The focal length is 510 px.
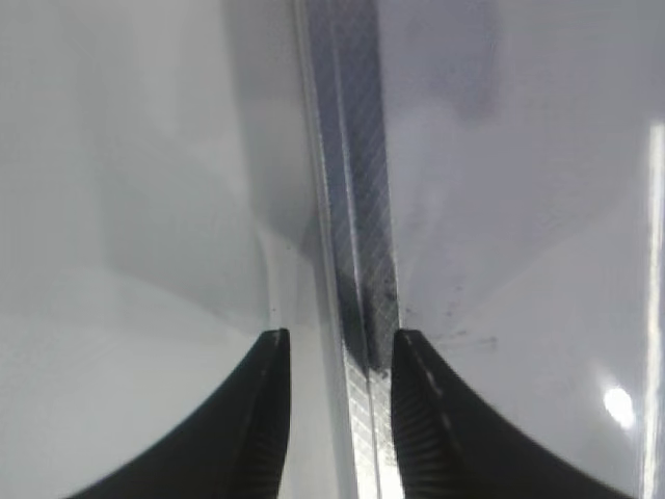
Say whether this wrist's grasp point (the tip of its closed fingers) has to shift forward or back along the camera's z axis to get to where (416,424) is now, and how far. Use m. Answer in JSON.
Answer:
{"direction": "back", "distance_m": 0.027}

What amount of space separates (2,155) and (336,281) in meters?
0.084

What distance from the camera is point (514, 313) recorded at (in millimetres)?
142

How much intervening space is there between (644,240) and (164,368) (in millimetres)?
136

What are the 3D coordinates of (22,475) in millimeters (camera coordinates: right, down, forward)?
(-81, 64, 135)

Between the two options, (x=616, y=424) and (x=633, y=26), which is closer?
(x=633, y=26)

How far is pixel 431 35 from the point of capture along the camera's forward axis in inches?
4.75

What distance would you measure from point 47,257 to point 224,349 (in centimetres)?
4.9

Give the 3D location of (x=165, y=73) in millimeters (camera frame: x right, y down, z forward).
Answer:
(-39, -37, 121)

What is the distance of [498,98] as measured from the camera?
0.127 meters

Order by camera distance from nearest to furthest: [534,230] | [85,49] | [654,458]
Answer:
[85,49]
[534,230]
[654,458]

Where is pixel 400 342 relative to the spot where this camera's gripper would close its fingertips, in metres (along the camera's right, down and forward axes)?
(0.012, -0.008, -0.012)

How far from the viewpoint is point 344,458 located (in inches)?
5.78

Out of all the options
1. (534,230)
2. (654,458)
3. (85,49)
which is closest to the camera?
(85,49)

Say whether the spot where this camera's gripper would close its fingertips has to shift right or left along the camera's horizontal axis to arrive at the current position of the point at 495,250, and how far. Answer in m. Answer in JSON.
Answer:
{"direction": "right", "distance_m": 0.041}

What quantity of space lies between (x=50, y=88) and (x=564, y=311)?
0.143m

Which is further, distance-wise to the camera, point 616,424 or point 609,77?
point 616,424

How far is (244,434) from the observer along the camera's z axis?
7.6cm

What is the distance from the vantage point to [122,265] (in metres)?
0.128

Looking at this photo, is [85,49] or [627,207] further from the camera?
[627,207]

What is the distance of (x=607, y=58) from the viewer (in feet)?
0.424

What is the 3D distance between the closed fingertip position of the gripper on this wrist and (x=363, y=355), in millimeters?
18

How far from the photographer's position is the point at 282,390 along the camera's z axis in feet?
0.337

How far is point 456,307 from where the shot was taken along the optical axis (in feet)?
0.455

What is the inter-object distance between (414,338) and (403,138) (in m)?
0.049

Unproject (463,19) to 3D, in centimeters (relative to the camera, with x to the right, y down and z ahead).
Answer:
(3.1, -5.0, 12.1)

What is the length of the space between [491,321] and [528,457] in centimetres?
7.4
